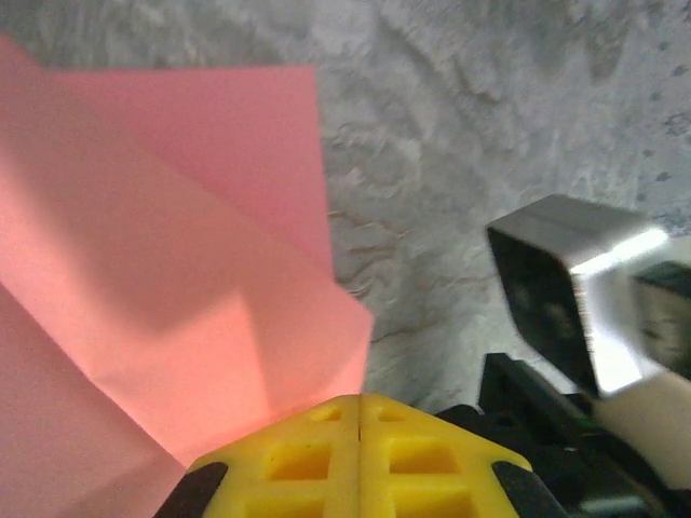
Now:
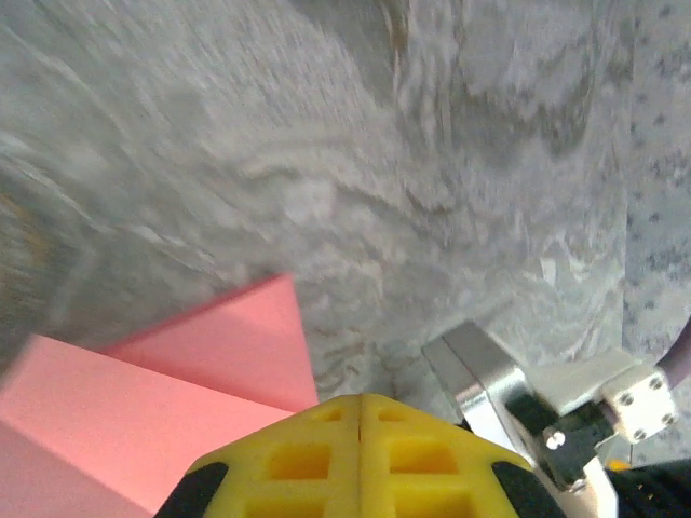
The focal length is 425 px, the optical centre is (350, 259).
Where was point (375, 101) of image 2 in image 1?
out of view
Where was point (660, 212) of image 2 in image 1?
[670, 171]
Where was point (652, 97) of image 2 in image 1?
[676, 44]
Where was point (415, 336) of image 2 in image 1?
[449, 250]
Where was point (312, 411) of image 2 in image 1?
on the gripper
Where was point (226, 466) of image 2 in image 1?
on the gripper
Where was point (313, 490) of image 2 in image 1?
on the gripper
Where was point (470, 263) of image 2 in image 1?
[509, 177]
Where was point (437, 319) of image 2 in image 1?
[473, 236]
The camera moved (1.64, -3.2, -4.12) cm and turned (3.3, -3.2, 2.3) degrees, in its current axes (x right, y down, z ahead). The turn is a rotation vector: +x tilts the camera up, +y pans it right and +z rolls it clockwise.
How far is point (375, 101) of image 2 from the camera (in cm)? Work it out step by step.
Match in image 1: out of view, so can't triangulate
Depth by eye ≈ 16.8 cm
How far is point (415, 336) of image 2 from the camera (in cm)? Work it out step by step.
Match in image 1: (449, 250)
Lens distortion: small
Without the rotation = (449, 250) rotated by (-3.3, 3.2, -2.3) degrees = (474, 270)
Disparity in y = 270 - 336 = -66 px
Pixels from centre = 270 - 259 = 11 px
Depth = (focal length · move down - pixels from centre · move ahead) / disparity = (425 · (-3.2) - 11 · (-4.12)) / (-66) = (-1360 - (-45.32)) / (-66) = -1314.68 / (-66) = 19.9 cm
